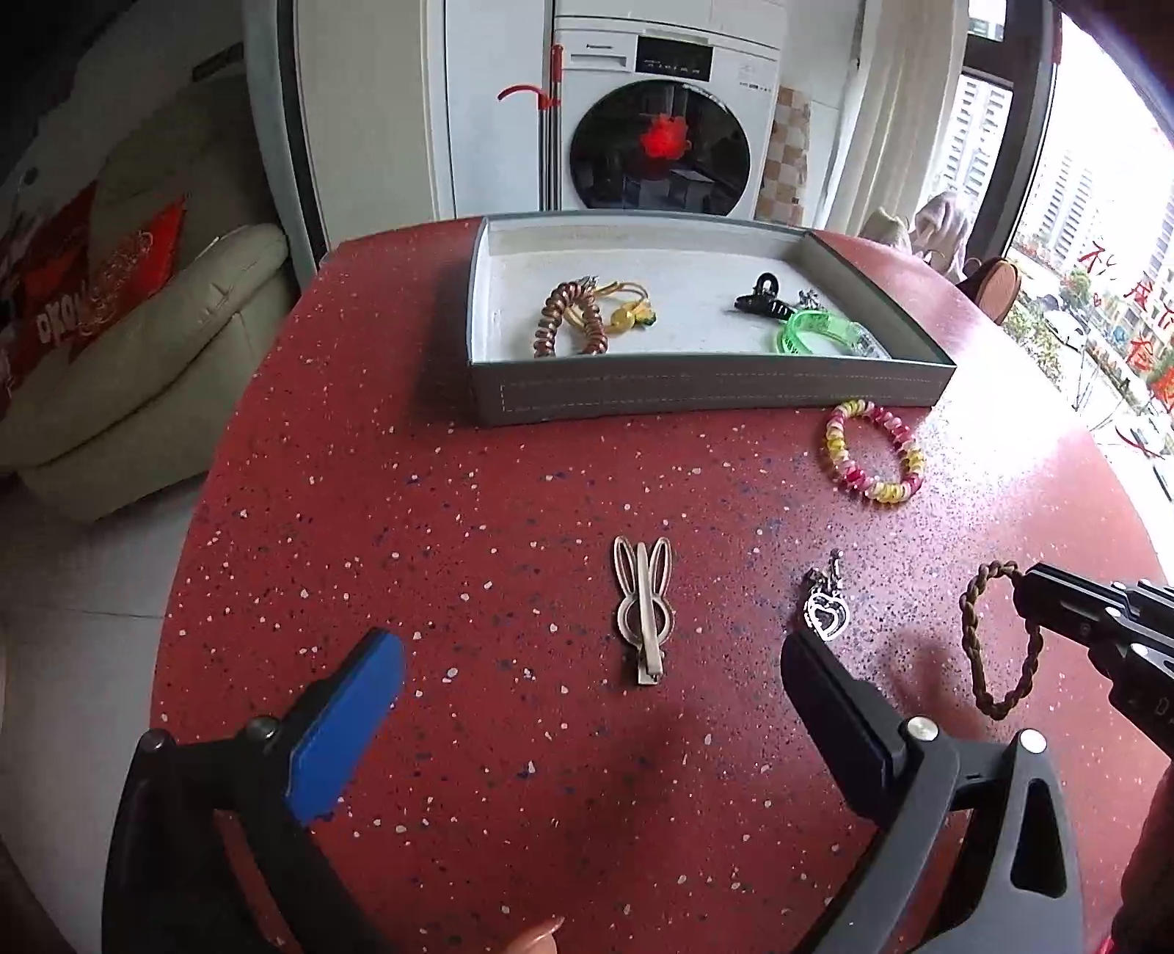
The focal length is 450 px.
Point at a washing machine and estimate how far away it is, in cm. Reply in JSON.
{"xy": [687, 130], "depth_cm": 86.7}
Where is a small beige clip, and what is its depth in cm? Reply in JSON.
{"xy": [642, 574], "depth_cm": 16.2}
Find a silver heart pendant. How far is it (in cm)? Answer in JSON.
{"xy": [825, 614], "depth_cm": 14.8}
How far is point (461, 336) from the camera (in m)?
0.252
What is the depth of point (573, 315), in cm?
25.2
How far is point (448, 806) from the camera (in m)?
0.111
